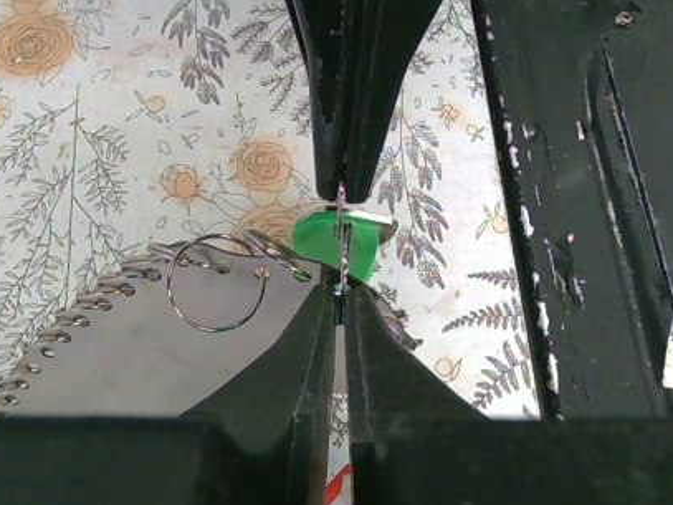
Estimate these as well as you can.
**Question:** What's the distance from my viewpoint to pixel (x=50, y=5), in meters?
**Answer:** 0.336

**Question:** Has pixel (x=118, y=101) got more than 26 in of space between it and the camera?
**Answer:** No.

